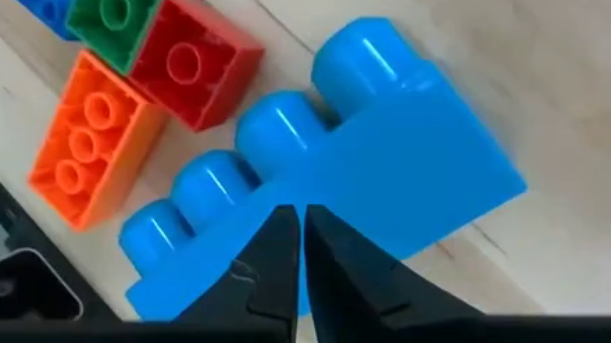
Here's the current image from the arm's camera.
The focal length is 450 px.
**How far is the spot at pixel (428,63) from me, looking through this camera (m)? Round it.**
It's about 0.11 m away.

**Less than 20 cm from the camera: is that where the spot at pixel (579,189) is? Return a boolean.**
True

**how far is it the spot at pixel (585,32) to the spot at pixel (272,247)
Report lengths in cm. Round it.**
Looks like 10 cm.

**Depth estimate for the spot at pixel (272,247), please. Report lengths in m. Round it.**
Close to 0.08 m.

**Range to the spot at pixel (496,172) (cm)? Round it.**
I'd say 11 cm.

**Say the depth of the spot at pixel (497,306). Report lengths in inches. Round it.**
Estimated at 6 in.

